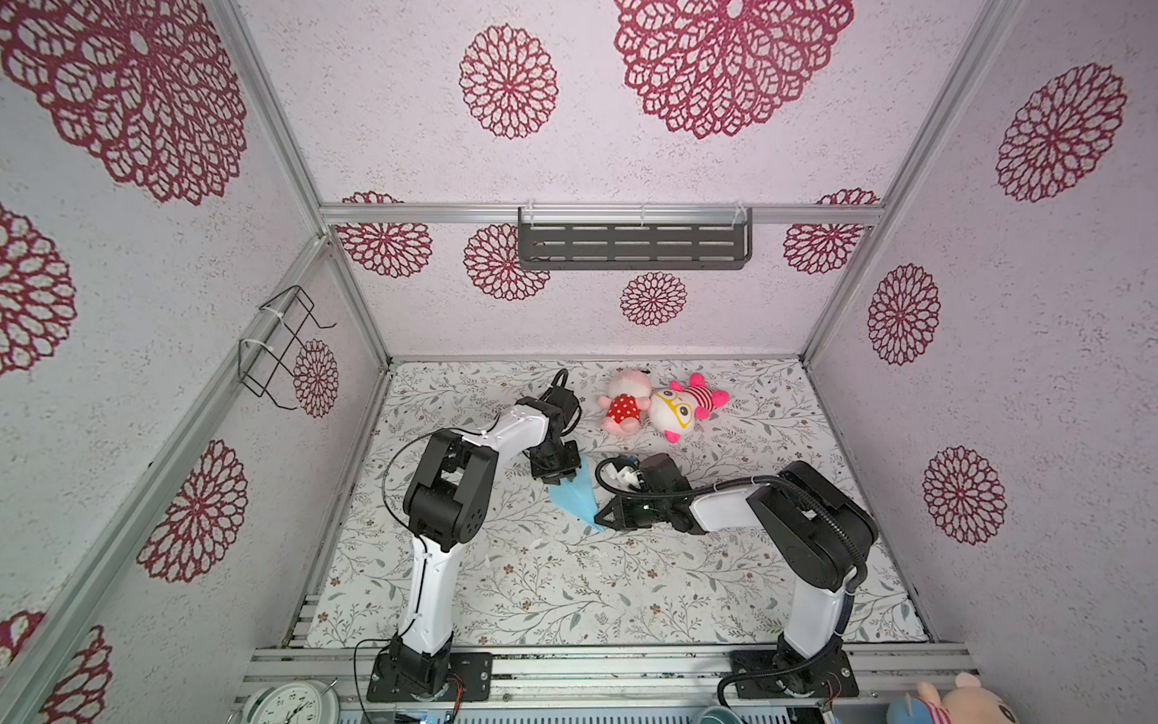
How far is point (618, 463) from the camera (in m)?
0.92
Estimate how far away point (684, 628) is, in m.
0.81
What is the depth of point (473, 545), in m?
0.91
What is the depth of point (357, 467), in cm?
104.3
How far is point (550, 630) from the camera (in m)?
0.81
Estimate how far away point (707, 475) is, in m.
1.01
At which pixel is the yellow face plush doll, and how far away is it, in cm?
(673, 409), 102.5 cm
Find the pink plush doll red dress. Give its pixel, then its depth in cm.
(629, 391), 108.2 cm
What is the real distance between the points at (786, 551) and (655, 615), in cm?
37.2
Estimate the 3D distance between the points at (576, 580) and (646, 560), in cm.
14.4
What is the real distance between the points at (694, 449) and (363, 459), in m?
0.78
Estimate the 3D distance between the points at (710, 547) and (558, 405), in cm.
42.0
